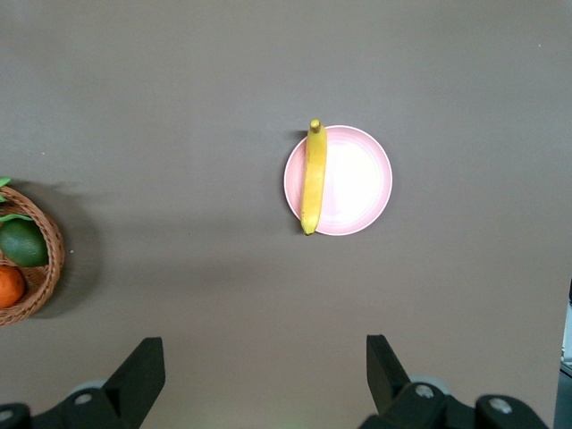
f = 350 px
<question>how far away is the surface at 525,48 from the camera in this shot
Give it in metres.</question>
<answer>0.636 m</answer>
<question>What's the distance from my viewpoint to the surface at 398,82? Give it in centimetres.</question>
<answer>62.9 cm</answer>
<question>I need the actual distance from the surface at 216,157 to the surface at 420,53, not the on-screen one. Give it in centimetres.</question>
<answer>41.6 cm</answer>
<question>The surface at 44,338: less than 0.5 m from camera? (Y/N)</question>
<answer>N</answer>
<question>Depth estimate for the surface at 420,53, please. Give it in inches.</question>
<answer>24.6 in</answer>
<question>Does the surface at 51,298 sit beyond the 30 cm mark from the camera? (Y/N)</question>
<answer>Y</answer>
